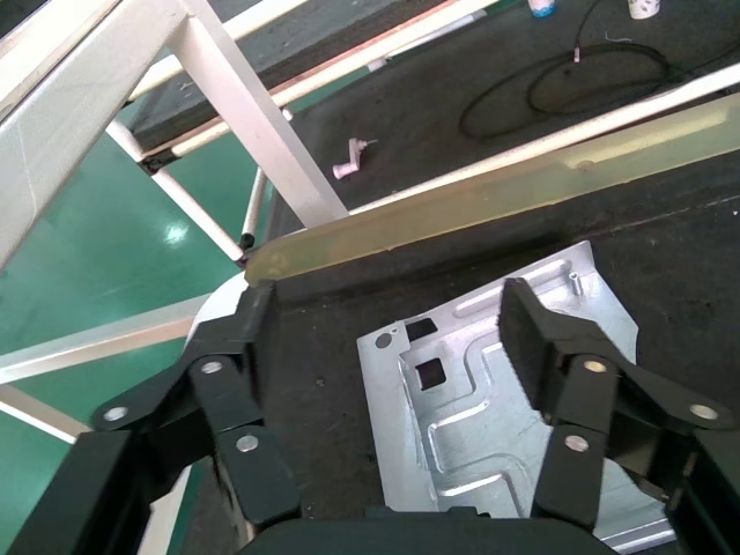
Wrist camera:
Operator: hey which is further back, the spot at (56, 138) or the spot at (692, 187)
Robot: The spot at (692, 187).
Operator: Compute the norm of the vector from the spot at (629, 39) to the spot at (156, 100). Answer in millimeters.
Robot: 916 mm.
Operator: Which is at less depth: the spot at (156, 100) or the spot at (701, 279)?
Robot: The spot at (701, 279).
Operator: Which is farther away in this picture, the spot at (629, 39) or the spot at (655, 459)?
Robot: The spot at (629, 39).
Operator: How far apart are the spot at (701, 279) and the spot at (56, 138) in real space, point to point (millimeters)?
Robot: 270 mm.
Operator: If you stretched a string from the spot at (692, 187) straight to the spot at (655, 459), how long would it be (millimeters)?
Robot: 178 mm.
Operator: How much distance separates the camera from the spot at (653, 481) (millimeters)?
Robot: 109 mm.
